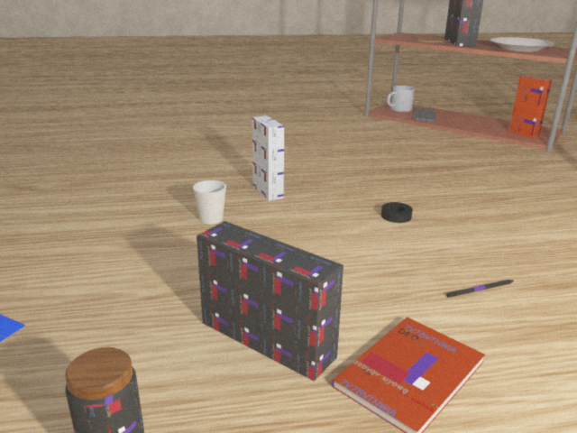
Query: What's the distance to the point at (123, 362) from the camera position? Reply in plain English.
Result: Estimated at 55.1 cm.
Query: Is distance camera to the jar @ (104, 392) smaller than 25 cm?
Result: No.
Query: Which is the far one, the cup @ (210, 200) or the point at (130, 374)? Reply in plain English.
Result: It's the cup @ (210, 200).
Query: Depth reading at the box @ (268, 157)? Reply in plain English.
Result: It's about 119.3 cm away.
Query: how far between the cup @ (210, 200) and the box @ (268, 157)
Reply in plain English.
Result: Around 17.9 cm.
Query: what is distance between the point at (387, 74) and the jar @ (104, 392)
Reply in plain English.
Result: The distance is about 230.9 cm.
